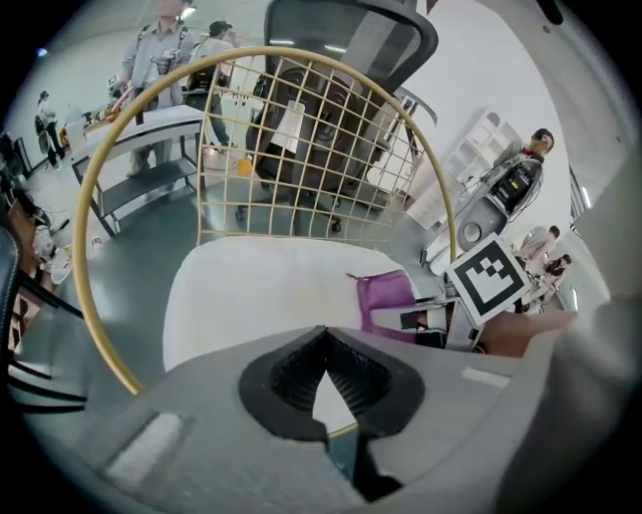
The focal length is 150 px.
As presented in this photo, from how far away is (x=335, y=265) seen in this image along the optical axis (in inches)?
10.87

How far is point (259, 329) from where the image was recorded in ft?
0.516

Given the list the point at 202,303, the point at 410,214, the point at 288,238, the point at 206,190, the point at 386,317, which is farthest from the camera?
the point at 410,214

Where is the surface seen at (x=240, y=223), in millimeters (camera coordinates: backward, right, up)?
(-760, -449, 166)

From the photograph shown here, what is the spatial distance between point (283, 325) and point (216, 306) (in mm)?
83

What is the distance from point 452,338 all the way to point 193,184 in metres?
1.498

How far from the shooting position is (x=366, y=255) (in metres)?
0.317

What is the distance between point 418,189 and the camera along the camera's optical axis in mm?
2011

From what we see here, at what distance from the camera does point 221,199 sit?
81.4 cm

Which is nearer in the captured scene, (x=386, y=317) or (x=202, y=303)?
(x=202, y=303)

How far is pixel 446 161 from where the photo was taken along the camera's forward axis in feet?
5.133

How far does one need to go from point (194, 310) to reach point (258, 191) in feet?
3.369

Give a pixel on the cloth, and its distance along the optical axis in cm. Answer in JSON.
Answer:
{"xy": [387, 296], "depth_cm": 21.2}

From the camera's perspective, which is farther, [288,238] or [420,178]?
[420,178]

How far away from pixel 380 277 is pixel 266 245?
7.75 inches

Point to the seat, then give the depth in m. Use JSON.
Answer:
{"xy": [250, 290], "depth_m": 0.178}

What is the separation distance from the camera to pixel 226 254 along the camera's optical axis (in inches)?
7.26

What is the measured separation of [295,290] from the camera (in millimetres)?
214

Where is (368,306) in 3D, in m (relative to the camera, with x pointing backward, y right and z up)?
(-0.222, 0.072, -0.082)
